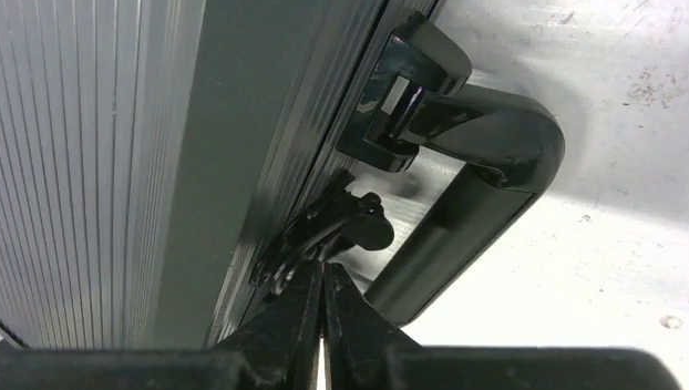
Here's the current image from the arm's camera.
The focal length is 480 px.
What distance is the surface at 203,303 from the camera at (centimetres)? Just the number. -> 12.8
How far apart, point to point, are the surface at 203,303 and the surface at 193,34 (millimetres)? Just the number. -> 76
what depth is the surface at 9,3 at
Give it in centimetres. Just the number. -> 9.7
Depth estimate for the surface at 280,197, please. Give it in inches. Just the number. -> 4.6
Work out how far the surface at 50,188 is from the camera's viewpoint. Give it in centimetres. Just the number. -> 13.3
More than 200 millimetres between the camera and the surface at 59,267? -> nope
